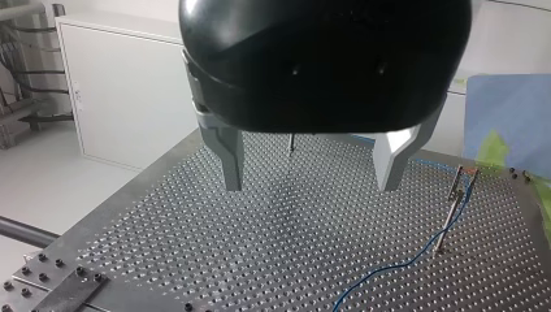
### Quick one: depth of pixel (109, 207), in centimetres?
70.8 cm.

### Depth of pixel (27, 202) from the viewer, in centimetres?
177.9 cm.

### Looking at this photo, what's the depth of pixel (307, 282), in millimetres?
597 mm.

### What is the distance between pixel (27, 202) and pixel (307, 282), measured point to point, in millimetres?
1666 mm.

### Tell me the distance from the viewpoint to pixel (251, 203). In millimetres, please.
758 mm.

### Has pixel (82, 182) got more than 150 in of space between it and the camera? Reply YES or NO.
NO.

